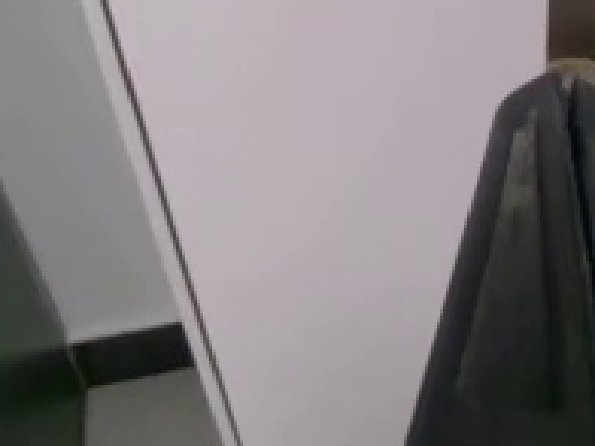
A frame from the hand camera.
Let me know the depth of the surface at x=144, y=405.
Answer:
The camera is 112.3 cm from the surface at x=144, y=405.
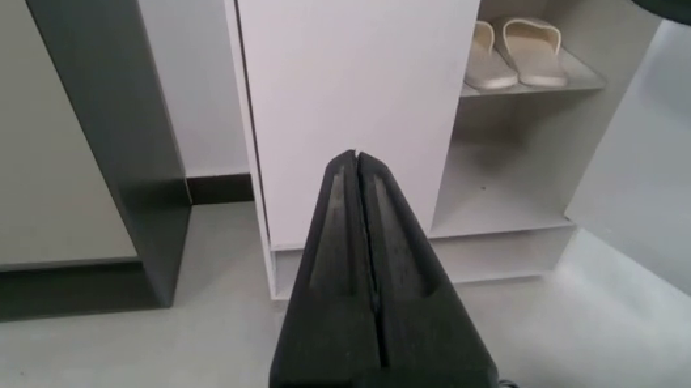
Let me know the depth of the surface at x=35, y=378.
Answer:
The camera is 62.5 cm from the surface at x=35, y=378.
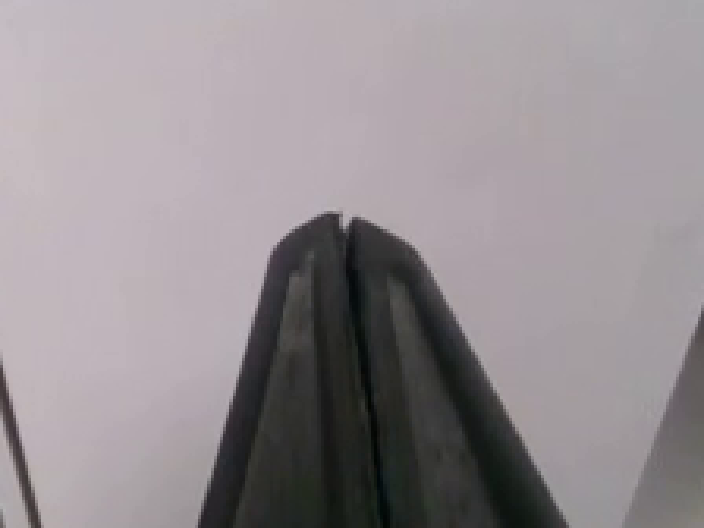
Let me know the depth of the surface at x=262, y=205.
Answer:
The camera is 30.4 cm from the surface at x=262, y=205.
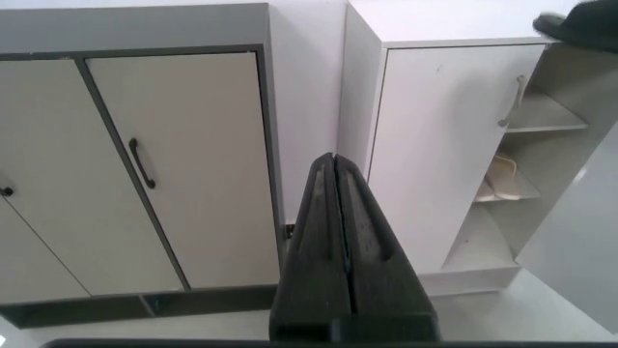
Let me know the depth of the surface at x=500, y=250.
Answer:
The camera is 92.6 cm from the surface at x=500, y=250.
